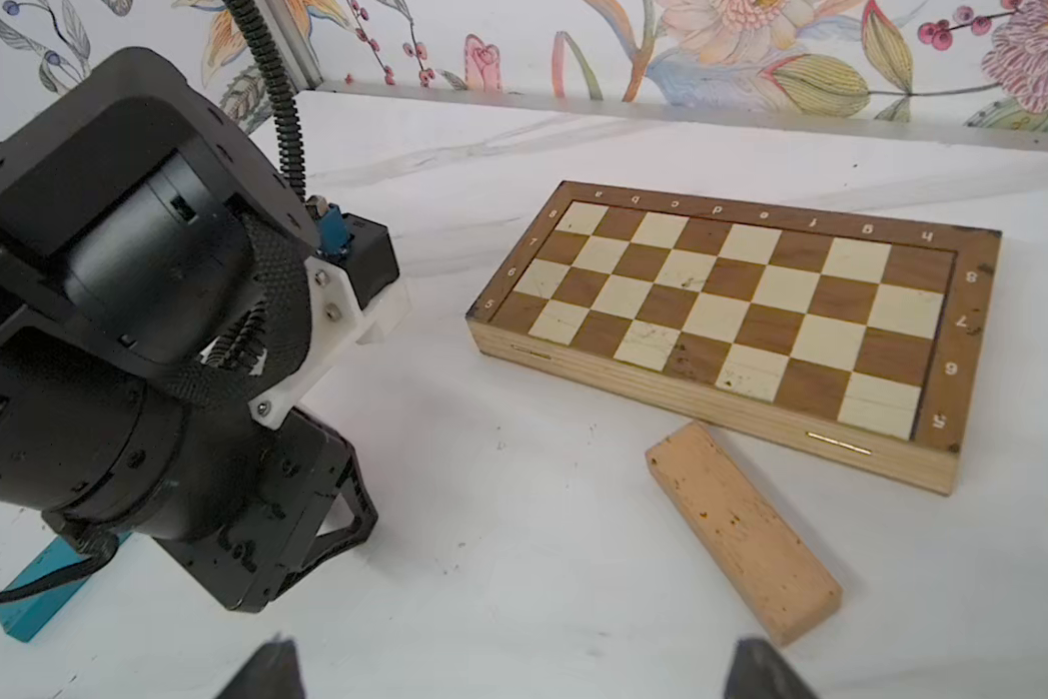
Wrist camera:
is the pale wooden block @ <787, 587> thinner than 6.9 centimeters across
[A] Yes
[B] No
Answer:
A
